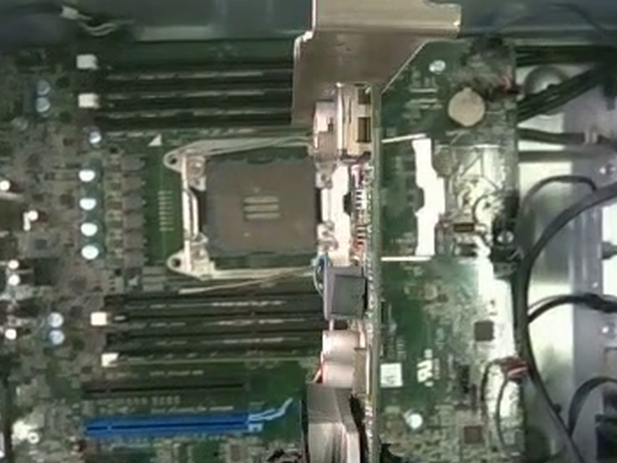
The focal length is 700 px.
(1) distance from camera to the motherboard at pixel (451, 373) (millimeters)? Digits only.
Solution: 385
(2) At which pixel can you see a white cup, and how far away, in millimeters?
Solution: not in frame
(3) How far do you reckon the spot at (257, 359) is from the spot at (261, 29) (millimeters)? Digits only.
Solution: 176
